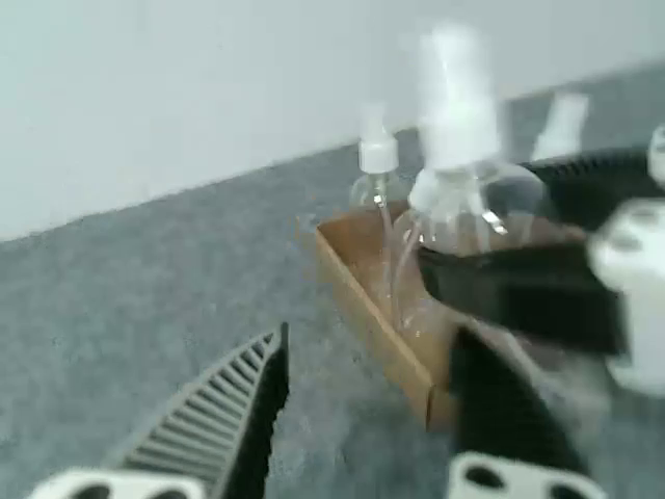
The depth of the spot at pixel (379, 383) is 0.28 m.
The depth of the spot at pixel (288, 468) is 0.25 m.
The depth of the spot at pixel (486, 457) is 0.08 m.
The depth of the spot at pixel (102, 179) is 0.53 m.
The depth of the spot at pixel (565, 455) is 0.08 m.
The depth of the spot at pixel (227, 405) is 0.09 m.
